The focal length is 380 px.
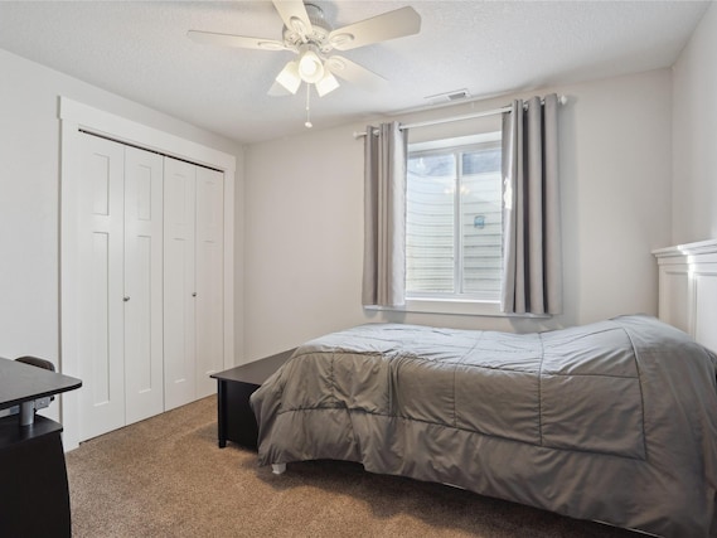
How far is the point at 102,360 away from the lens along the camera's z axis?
273 centimetres

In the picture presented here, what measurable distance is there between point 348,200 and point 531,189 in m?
1.49

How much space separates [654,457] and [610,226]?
5.04 ft

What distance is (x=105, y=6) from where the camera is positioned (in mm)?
1855

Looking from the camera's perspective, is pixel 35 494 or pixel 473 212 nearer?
pixel 35 494

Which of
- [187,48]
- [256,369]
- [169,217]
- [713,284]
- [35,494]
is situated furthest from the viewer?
[169,217]

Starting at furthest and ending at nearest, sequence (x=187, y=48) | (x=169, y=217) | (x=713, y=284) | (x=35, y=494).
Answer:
(x=169, y=217) > (x=187, y=48) > (x=713, y=284) > (x=35, y=494)

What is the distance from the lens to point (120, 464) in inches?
89.6

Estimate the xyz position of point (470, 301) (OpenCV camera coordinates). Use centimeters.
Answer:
(84, 24, 280)

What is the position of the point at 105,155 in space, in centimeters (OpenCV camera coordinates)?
(-178, -80, 275)

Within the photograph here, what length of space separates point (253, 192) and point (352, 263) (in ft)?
4.41

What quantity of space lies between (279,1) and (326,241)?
6.82ft

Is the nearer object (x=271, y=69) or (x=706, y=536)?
(x=706, y=536)

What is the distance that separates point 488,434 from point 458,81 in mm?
2144

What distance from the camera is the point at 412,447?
1.72 meters

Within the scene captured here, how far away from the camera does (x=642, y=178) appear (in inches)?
90.5

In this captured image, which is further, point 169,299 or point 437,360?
point 169,299

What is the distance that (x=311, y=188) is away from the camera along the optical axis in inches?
138

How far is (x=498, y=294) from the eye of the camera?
2.80 meters

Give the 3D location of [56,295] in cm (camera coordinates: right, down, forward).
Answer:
(-190, 17, 247)

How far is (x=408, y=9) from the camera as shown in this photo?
1.46m

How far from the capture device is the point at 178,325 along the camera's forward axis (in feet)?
10.7

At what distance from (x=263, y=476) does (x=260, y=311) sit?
75.4 inches
